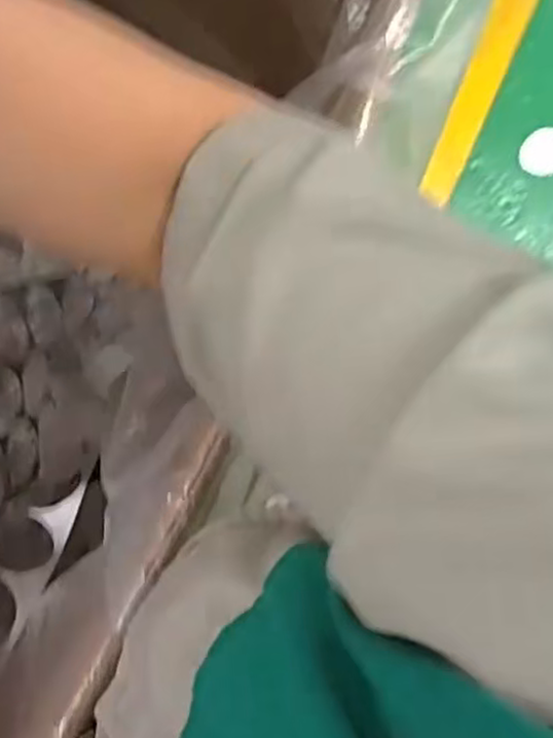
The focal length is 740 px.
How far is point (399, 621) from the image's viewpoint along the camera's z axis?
14.9cm

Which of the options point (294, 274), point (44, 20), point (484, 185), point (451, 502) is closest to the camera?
point (451, 502)

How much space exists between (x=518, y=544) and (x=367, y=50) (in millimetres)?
218

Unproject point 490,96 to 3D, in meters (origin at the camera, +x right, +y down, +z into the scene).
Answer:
(0.278, -0.355, 1.098)

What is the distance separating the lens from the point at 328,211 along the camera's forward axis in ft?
0.70

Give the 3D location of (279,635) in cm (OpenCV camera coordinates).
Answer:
(0.1, 7.0, 18.8)

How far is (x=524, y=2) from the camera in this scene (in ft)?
3.55

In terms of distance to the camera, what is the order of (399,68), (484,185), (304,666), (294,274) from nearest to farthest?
1. (304,666)
2. (294,274)
3. (399,68)
4. (484,185)

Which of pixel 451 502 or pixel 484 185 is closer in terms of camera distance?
pixel 451 502

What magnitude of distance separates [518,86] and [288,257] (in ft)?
3.31

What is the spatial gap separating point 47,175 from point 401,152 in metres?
0.14

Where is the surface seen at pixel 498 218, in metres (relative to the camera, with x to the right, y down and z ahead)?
(0.284, -0.190, 1.062)

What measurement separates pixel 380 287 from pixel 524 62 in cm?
101.8

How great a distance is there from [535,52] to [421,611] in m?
1.09

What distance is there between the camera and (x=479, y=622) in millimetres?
139

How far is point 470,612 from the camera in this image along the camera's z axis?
0.14m

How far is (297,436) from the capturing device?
7.69 inches

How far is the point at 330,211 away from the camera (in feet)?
0.70

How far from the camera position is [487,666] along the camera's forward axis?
134mm

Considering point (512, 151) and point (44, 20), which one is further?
point (512, 151)

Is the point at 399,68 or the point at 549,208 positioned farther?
the point at 549,208

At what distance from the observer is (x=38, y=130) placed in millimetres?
259

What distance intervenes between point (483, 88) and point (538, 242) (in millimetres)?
217
